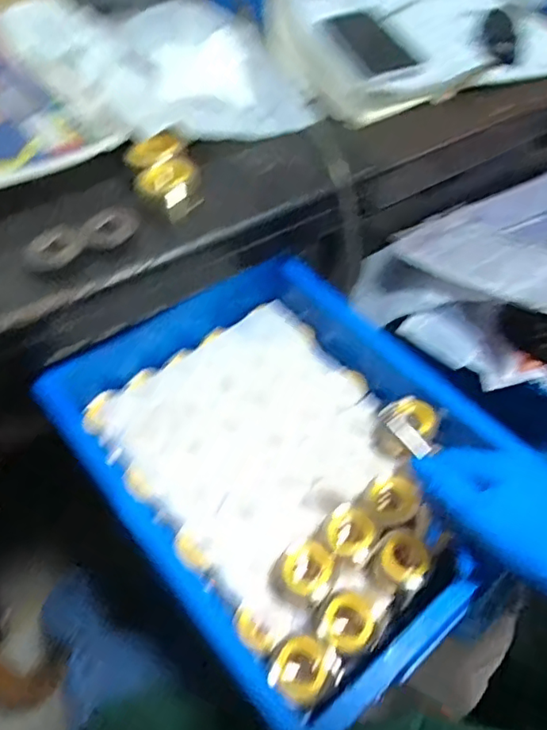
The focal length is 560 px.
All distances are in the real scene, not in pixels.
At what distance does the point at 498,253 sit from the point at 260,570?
18.18 inches

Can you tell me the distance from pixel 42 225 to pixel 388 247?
412 mm

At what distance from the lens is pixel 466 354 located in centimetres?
64.2

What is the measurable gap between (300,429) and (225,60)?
1.197 feet

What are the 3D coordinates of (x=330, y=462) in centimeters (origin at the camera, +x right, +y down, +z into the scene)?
(4.9, 8.3, 48.2)

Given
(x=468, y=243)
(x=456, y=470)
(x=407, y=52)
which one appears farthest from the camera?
(x=468, y=243)

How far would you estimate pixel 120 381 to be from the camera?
0.536 m

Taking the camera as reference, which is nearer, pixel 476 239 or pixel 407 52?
pixel 407 52

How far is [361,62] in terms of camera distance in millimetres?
622

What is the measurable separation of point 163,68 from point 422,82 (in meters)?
0.265

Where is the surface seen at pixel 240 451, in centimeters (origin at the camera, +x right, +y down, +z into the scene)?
(-2.9, 7.5, 48.8)

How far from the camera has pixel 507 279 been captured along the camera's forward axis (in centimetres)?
61.1

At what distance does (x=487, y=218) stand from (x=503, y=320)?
0.167m

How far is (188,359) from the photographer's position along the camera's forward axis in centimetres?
54.8

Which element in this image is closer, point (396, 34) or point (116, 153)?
point (116, 153)

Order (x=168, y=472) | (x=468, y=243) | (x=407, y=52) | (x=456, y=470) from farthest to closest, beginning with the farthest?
(x=468, y=243), (x=407, y=52), (x=168, y=472), (x=456, y=470)

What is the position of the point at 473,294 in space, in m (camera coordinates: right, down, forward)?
(0.229, -0.080, 0.645)

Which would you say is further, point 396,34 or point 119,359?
point 396,34

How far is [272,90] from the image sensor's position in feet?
1.820

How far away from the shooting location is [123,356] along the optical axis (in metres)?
0.530

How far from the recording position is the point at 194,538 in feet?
1.438

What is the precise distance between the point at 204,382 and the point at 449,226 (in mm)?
402

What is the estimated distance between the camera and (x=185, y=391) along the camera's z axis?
52.4 centimetres
